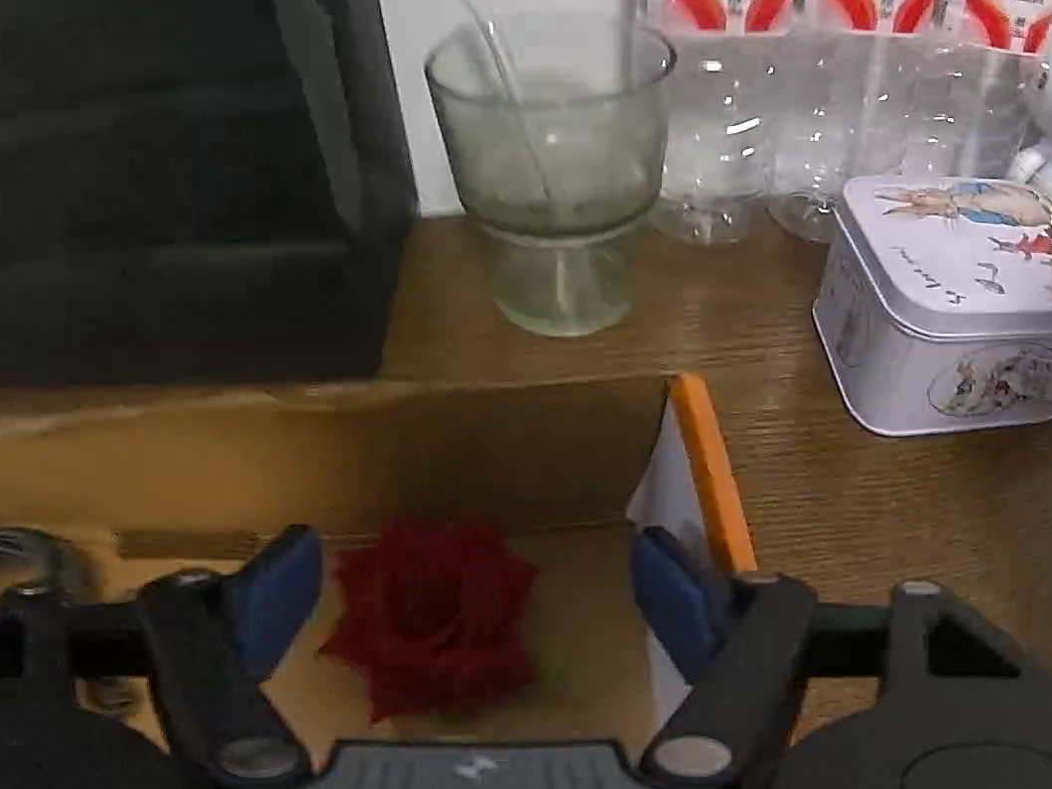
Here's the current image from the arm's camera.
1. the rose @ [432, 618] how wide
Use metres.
About 0.049 meters.
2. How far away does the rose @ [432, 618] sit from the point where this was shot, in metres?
About 0.181 meters.
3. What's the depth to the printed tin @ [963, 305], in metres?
About 0.195 meters.
